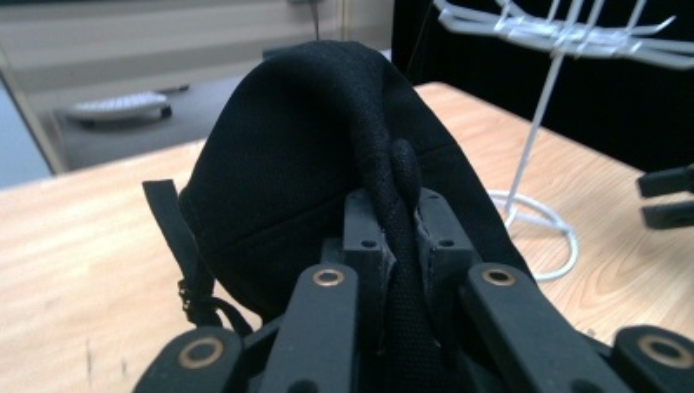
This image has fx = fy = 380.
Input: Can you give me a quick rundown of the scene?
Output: A dark gripper is holding a black fabric cap above a light wood table. A white wire stand with several prongs sits behind it on the right, and part of another dark gripper pokes in at the right edge. The background is blurry, with a grey surface and a pale wall on the left and a black area on the right.
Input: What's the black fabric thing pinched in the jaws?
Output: It's a black cap with an adjustable strap hanging off its left side.
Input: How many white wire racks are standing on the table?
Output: Just one.
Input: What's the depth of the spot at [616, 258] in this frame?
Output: roughly 37.7 cm
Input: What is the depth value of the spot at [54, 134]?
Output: roughly 135.5 cm
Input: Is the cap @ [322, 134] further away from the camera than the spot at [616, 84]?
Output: no
